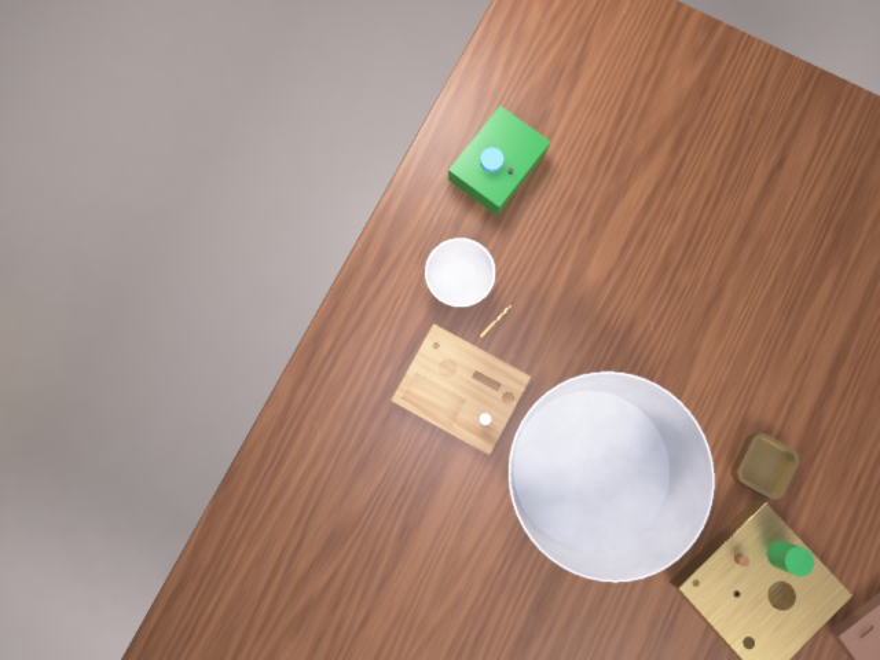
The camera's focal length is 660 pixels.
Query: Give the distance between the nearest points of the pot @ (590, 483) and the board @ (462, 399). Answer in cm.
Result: 2.0 cm
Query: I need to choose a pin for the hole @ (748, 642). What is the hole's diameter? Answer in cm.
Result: 1.6 cm
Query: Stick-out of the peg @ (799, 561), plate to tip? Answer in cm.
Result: 4.6 cm
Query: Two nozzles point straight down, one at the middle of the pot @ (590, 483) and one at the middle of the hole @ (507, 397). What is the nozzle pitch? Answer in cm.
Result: 15.0 cm
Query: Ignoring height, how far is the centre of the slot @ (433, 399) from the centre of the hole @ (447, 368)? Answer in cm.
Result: 4.7 cm
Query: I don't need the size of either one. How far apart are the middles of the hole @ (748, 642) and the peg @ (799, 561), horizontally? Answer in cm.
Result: 11.8 cm
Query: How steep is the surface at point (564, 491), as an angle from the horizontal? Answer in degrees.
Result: 0 degrees
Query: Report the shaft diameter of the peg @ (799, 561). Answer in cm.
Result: 3.6 cm
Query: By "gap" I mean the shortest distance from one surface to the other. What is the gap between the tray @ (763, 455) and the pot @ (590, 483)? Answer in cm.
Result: 7.8 cm
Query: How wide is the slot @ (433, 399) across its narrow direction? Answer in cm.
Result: 4.1 cm
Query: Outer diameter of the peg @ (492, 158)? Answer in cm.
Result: 3.2 cm
